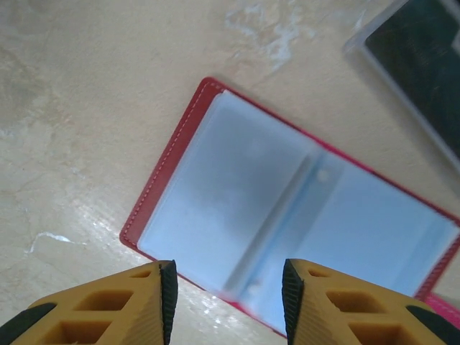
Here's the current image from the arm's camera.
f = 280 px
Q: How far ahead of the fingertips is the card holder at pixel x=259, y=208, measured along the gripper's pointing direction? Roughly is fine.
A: 6 centimeters
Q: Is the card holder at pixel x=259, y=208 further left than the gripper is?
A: No
